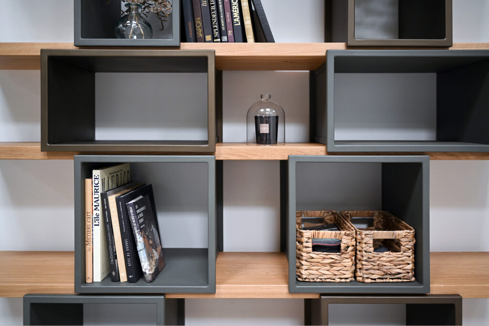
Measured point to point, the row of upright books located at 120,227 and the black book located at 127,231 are 0.02 meters apart.
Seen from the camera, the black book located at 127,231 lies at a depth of 1.32 meters.
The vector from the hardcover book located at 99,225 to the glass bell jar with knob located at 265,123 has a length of 0.54 meters.
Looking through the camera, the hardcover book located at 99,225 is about 1.33 meters away.
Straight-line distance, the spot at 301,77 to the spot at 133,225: 0.71 meters.
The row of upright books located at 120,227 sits 1.32 meters from the camera.
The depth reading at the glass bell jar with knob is 1.41 meters.
